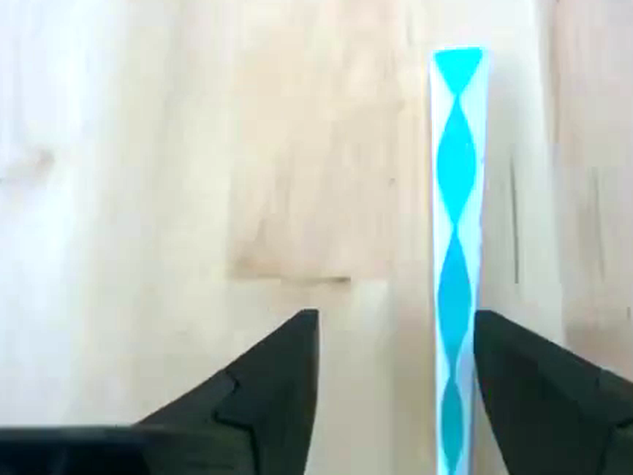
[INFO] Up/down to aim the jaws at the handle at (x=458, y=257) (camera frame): up
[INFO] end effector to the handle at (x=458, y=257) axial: 1.4cm
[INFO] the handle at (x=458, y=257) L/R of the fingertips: right
